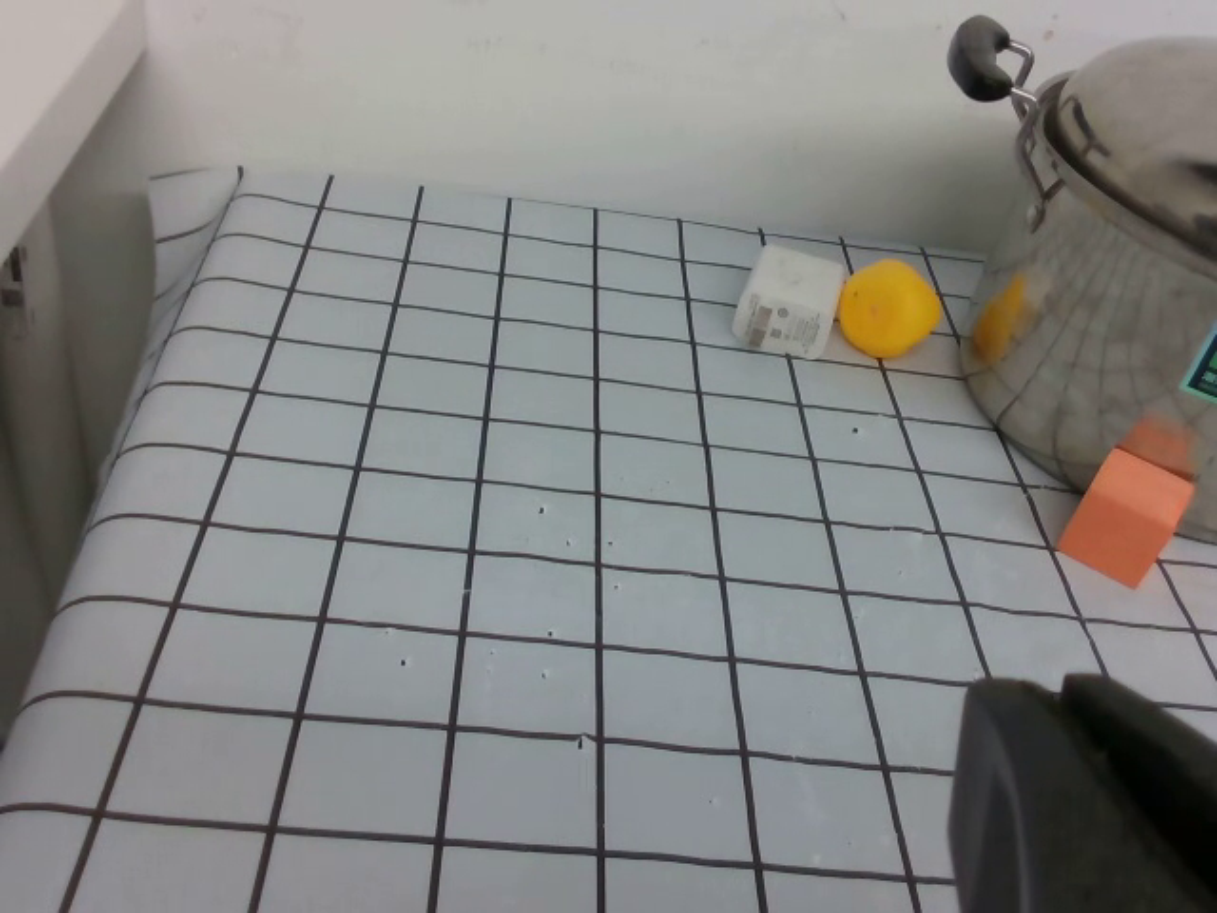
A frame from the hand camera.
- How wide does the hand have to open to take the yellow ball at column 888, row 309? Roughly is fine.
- 48 mm
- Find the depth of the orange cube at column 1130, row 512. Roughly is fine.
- 494 mm
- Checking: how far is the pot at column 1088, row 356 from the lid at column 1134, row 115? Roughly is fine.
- 109 mm
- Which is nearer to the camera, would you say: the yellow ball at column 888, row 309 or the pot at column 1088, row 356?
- the pot
